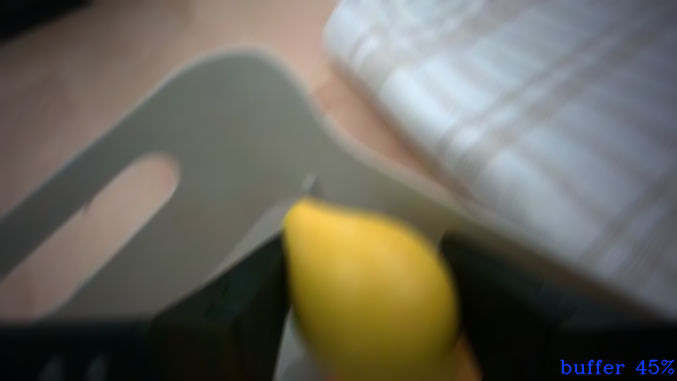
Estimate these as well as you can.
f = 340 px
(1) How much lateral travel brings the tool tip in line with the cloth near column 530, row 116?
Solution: right 6.8 cm
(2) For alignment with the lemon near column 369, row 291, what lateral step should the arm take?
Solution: left 0.4 cm
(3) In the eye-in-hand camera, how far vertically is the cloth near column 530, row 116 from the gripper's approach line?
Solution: up 3.7 cm
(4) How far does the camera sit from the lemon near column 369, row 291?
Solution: 7.7 cm
